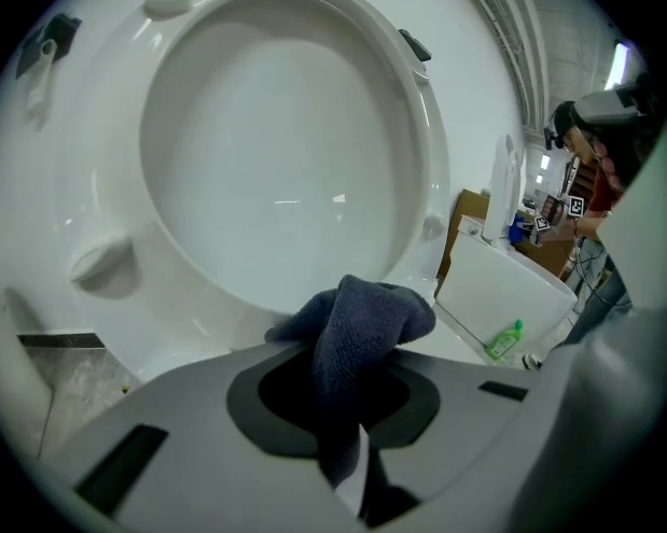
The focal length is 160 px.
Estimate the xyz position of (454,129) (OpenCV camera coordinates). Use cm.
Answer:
(65.8, -72.8, 58.7)

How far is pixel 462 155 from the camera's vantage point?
2.371 feet

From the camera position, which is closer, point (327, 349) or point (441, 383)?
point (441, 383)

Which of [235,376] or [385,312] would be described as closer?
[235,376]

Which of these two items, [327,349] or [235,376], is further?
[327,349]

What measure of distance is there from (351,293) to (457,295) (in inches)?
36.18

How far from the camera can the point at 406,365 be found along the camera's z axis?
7.1cm

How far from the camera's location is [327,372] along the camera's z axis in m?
0.075

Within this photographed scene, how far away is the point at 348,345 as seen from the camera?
8.0 cm

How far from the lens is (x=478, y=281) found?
2.036 feet

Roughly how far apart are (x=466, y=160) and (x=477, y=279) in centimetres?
78.2

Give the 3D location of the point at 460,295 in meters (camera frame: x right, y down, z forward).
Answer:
(0.661, 0.156, 0.719)

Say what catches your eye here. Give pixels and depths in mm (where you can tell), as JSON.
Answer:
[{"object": "dark blue cloth", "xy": [356, 320], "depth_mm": 85}, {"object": "green bottle", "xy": [504, 338]}, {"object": "raised toilet seat", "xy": [102, 202]}]

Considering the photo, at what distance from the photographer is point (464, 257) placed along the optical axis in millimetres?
674

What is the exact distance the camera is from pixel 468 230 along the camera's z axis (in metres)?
0.631

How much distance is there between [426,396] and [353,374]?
0.037 metres

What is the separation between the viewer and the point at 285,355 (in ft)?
0.256
